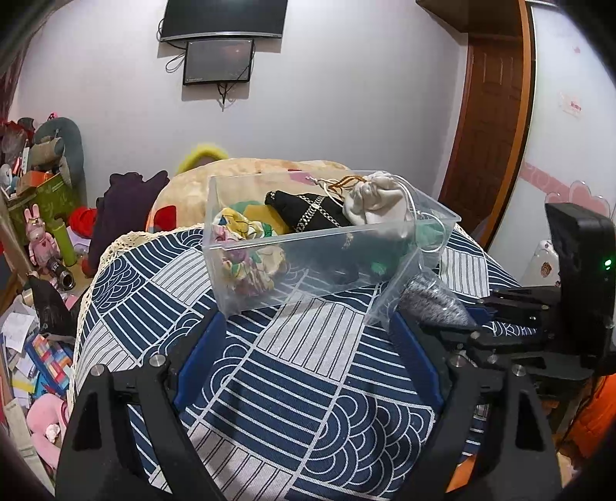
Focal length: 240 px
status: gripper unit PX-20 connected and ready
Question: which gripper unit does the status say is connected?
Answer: unit PX-20

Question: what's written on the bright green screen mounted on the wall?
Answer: the screens on the wall are dark, not bright green, and no writing shows on them.

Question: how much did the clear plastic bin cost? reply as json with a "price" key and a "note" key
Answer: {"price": null, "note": "can't tell the price from a photo"}

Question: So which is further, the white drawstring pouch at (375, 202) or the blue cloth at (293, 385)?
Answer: The white drawstring pouch.

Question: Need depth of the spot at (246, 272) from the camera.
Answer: 16.8 centimeters.

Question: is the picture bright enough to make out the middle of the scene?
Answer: yes, it's well lit and the middle of the scene is easy to make out.

